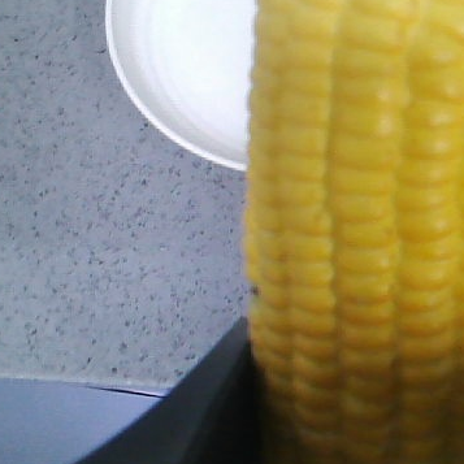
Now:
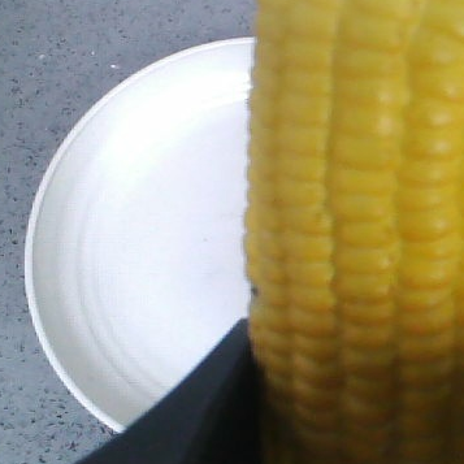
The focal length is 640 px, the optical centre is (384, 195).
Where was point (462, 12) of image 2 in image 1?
moved
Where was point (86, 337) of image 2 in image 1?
[157, 90]
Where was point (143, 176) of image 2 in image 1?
out of view
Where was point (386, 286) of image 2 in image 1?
moved
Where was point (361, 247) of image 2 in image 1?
moved
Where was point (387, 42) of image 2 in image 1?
moved
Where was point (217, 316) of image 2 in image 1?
hidden
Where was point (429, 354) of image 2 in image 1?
moved
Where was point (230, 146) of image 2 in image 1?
out of view
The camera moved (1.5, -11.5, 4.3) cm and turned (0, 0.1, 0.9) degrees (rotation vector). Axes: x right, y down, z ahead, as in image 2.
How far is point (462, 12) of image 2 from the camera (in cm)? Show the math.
Same point in image 1: it moved, so can't triangulate
Depth ≈ 8.7 cm
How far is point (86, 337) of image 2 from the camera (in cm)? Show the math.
Same point in image 1: (157, 90)
Lens distortion: small
Without the rotation = (157, 90) rotated by (0, -0.1, -0.9) degrees = (154, 94)
Parallax in y = 94 - 337 = -243 px
Pixels from centre = 94 - 195 = -101 px
Depth = (focal length × move down - pixels from centre × move ahead) / parallax = (640 × (-11.5) - (-101) × 4.3) / (-243) = (-7360 - (-434.3)) / (-243) = -6925.7 / (-243) = 28.5 cm
